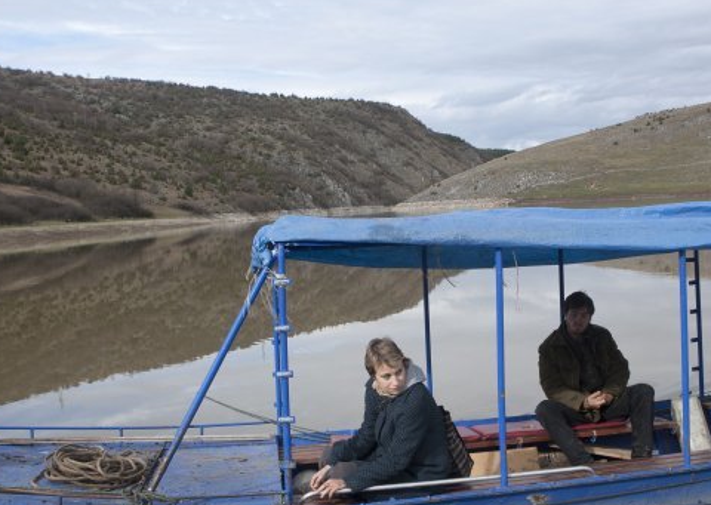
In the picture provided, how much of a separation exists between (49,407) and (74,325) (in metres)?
7.44

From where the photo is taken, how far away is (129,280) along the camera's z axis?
2790 cm

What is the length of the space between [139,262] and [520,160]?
165 ft

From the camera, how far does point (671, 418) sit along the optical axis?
9090mm

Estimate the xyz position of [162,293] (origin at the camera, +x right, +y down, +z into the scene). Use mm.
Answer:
(-4873, 1056, 24451)

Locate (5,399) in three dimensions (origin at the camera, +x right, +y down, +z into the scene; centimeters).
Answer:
(-489, 206, 1368)

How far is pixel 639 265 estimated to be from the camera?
26.1 metres

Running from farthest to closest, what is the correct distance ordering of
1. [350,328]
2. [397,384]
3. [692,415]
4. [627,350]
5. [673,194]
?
[673,194], [350,328], [627,350], [692,415], [397,384]

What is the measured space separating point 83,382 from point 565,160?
206 feet

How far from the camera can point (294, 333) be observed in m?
17.0

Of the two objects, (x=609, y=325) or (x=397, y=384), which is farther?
(x=609, y=325)

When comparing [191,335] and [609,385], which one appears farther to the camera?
[191,335]

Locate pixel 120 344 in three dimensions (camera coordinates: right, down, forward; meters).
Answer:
(-4.25, 1.67, 17.59)

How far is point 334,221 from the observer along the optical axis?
757 centimetres

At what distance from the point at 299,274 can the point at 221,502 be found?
62.8 ft

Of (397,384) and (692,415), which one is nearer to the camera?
(397,384)

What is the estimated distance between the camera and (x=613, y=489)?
7.40 metres

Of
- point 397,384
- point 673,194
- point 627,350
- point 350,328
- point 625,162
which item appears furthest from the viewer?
point 625,162

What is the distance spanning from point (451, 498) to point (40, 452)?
379cm

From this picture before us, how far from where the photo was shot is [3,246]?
40.9m

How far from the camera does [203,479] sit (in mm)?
7986

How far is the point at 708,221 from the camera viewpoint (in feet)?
25.2

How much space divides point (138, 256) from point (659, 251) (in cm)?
3056
